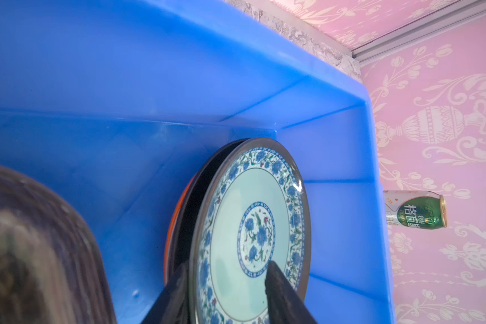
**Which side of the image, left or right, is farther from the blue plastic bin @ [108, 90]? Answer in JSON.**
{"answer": "right"}

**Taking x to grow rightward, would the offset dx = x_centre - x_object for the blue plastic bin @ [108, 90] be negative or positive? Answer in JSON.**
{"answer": "positive"}

